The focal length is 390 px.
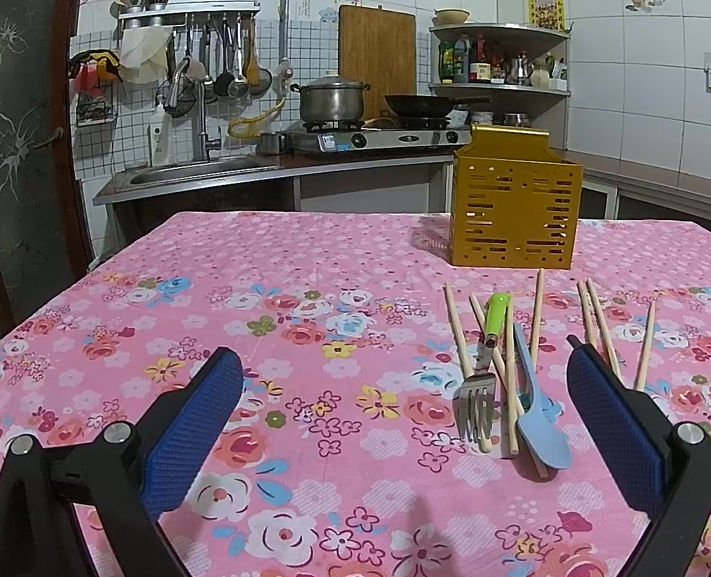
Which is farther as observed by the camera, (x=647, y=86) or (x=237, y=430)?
(x=647, y=86)

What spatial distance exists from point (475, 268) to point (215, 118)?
1.401 m

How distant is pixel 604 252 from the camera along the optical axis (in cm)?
48.0

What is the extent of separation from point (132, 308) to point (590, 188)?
1398mm

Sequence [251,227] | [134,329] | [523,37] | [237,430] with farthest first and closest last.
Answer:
[523,37], [251,227], [134,329], [237,430]

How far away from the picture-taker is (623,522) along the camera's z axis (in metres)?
0.141

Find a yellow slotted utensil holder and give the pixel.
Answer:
(515, 207)

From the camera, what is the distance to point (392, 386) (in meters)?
0.270

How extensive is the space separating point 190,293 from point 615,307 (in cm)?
44.4

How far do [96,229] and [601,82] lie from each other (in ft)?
8.039

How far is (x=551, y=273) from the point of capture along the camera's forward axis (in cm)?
42.6

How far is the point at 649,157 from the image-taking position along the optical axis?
4.555 feet

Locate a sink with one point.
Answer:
(192, 172)

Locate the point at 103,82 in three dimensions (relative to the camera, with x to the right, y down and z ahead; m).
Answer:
(-1.040, -0.762, 1.182)

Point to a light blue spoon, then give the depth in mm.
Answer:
[537,421], 208 mm

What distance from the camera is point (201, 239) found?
55.0 cm

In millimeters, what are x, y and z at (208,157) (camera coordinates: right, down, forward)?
(-588, -492, 1415)

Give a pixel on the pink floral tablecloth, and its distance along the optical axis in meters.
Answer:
(301, 319), 0.353 meters

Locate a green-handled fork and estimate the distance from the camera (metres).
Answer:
(483, 377), 0.270 metres

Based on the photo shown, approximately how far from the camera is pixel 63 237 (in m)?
1.328

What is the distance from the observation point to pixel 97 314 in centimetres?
34.3

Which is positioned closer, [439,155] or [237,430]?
[237,430]
